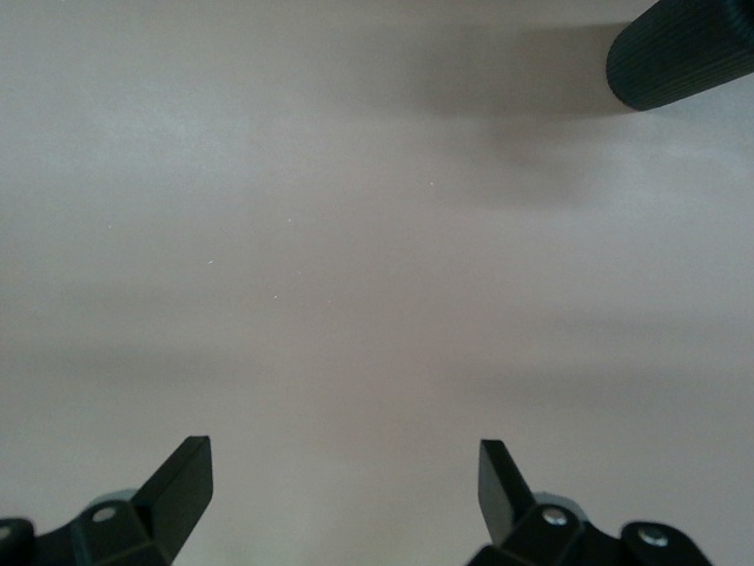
How far into the scene is the black ribbed cylinder, counting from the camera? Answer in centimetres. Reply in plain English. Answer: The camera sees the black ribbed cylinder at a depth of 36.0 cm.
Align with the black ribbed cylinder: left or right? Reply in plain English. Answer: Aligning the TCP with the black ribbed cylinder requires a shift to the right.
How far is the black ribbed cylinder displaced vertically from the end effector's aim, in the end effector frame? Answer in centimetres. Reply in plain English. Answer: In end-effector coordinates, the vertical delta from the gripper's pointing axis to the black ribbed cylinder is 22.4 cm up.
